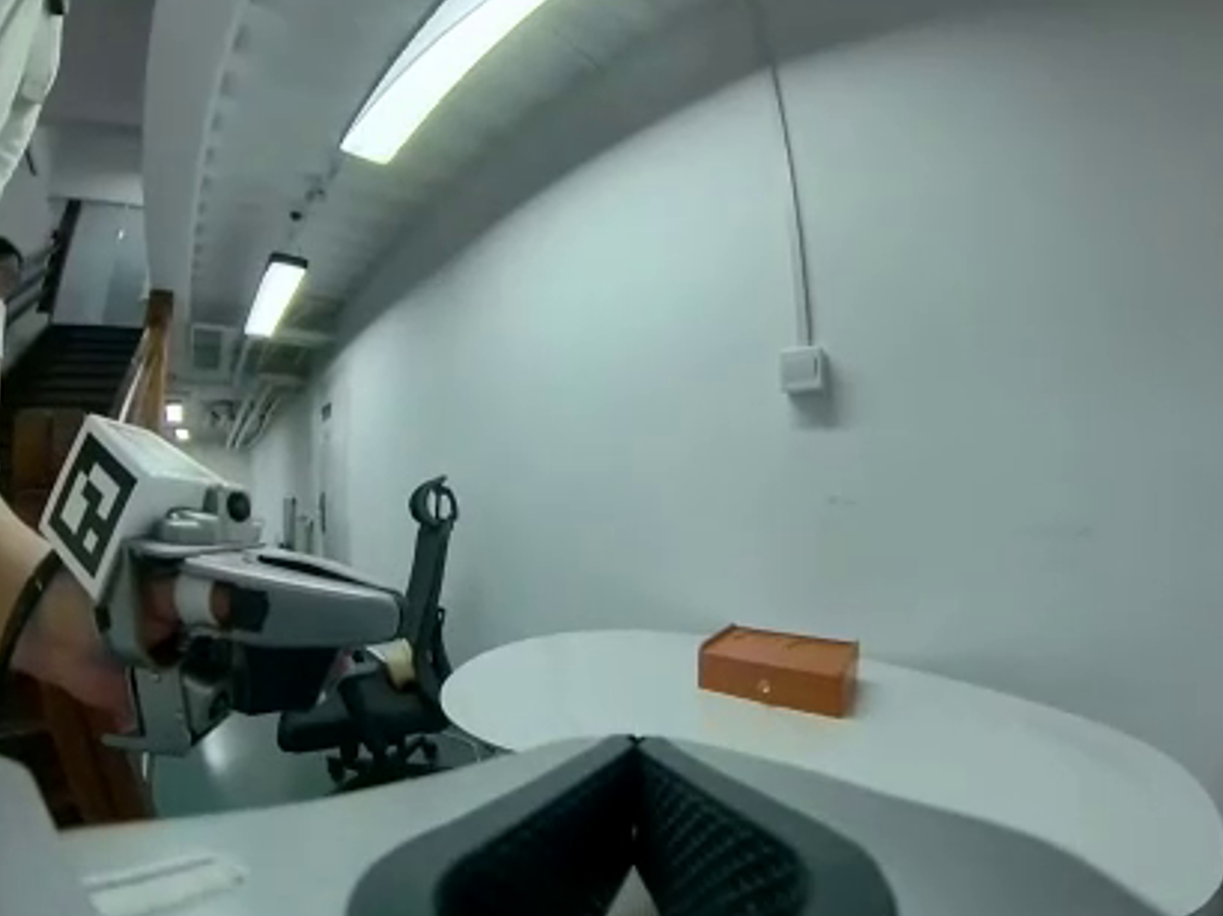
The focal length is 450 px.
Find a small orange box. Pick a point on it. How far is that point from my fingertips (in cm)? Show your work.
Where the fingertips would meet: pixel (607, 733), depth ≈ 10.7 cm
Small orange box: pixel (794, 672), depth ≈ 65.3 cm
Ahead = object depth − fingertip depth = 65.3 − 10.7 = 54.6 cm
Right of the fingertips ≈ 25.2 cm
Down from the fingertips ≈ 18.0 cm
Distance = √(ahead² + right² + down²) = √(54.6² + 25.2² + 18.0²) = 62.8 cm
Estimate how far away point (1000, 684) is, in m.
0.67
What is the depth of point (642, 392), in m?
1.16
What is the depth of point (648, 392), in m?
1.15
